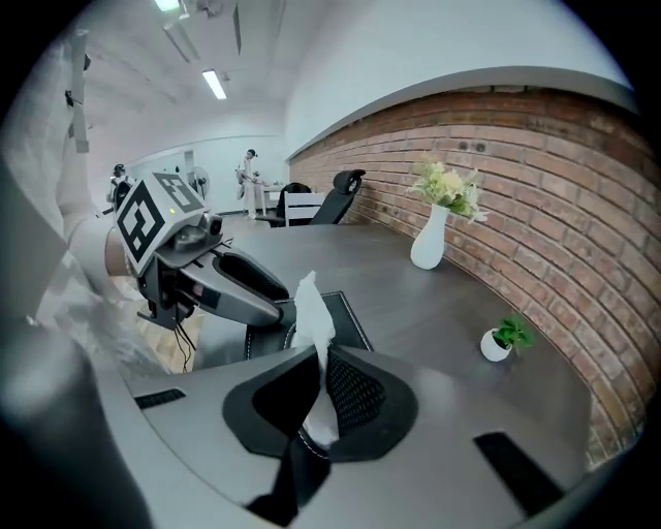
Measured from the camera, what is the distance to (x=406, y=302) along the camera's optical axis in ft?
1.110

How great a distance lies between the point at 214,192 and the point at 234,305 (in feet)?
15.410

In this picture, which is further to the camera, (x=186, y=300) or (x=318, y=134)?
(x=318, y=134)

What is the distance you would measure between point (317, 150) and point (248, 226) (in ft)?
6.699

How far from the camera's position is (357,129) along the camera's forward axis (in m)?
0.923

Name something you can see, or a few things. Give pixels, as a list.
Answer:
- tissue box (349, 309)

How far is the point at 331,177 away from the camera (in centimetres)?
148.3

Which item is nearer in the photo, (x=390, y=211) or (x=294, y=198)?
(x=390, y=211)

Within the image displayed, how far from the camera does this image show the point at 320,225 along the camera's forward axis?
2.615ft

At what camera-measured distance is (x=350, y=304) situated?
0.328 m

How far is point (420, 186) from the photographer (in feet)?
1.390

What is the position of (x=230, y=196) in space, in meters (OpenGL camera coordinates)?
(-2.532, 1.870, -3.468)

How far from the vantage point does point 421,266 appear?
1.548 ft

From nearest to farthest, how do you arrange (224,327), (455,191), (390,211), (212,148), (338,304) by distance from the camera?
(338,304)
(224,327)
(455,191)
(390,211)
(212,148)

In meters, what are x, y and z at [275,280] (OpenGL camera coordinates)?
(-0.067, -0.015, -0.191)

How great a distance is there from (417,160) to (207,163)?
4641mm

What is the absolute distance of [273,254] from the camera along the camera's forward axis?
19.85 inches

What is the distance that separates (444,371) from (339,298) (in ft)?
0.736
